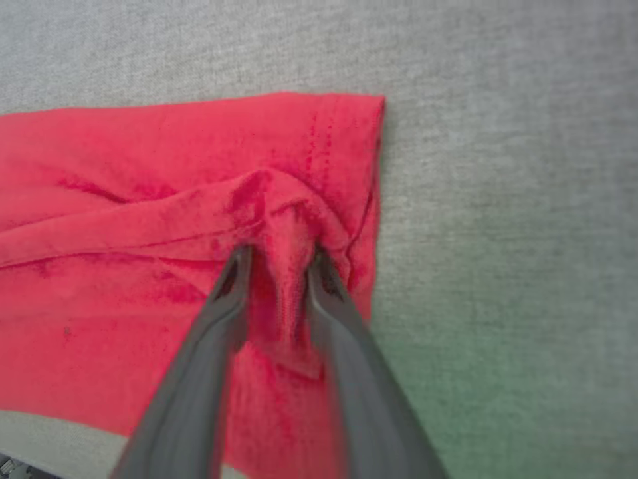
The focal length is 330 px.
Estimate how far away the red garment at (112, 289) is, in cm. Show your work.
True size ≈ 12.8 cm
Edge pixels: (109, 430), (117, 108)
Size in pixels = √((117 - 109)² + (430 - 108)²) = 322 px
Distance from the camera = focal length × true size / size in pixels = 330 × 12.8 / 322 = 13.1 cm
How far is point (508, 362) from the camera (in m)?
0.085
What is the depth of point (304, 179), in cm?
9.9
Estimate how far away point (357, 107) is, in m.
0.094
